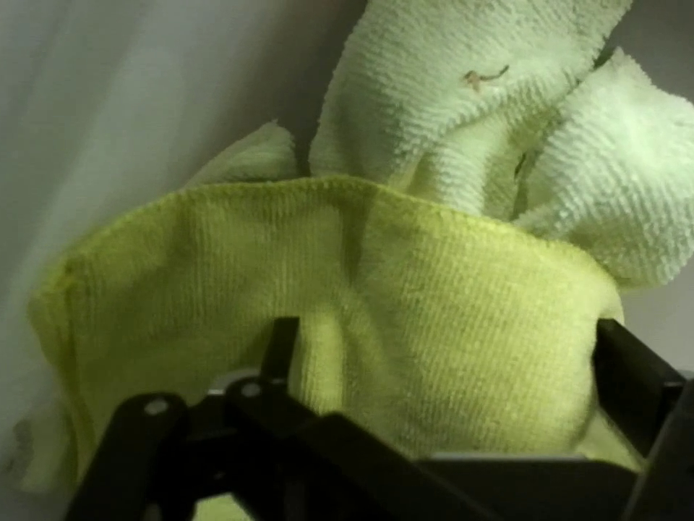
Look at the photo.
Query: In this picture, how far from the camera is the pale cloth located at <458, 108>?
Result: 141mm
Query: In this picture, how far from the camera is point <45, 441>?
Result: 177mm
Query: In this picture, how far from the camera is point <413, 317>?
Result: 133mm
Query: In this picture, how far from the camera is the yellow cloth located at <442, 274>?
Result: 131mm
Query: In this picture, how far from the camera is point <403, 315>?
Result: 134mm
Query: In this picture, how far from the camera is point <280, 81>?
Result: 177mm
